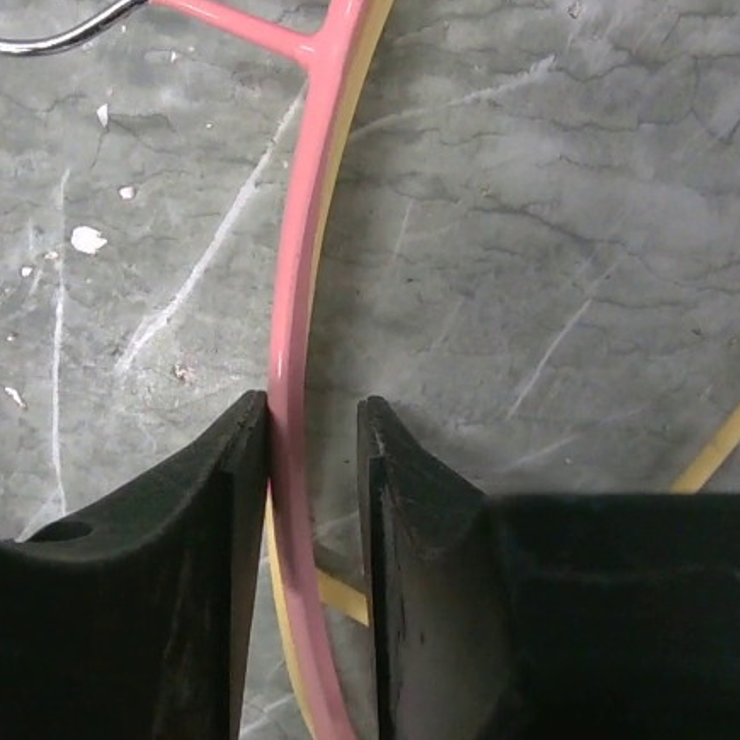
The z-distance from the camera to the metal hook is 14.6 centimetres.
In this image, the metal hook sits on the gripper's left.
